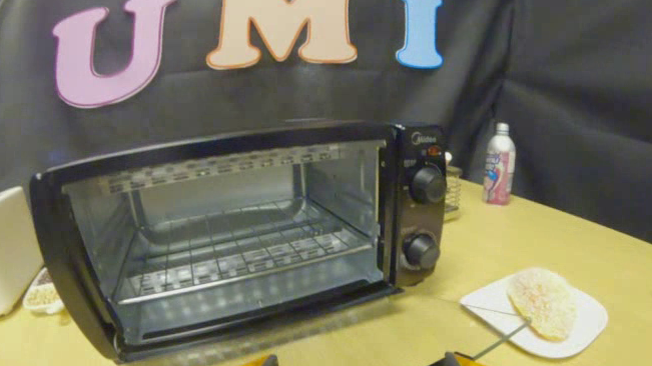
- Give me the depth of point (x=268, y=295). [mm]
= 278
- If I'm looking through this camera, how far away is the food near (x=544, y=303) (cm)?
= 24.2
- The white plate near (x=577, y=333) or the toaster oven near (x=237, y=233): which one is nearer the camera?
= white plate
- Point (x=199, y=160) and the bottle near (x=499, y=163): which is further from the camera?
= bottle near (x=499, y=163)
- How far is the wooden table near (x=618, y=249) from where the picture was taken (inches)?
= 15.0
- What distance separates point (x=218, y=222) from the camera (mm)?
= 430
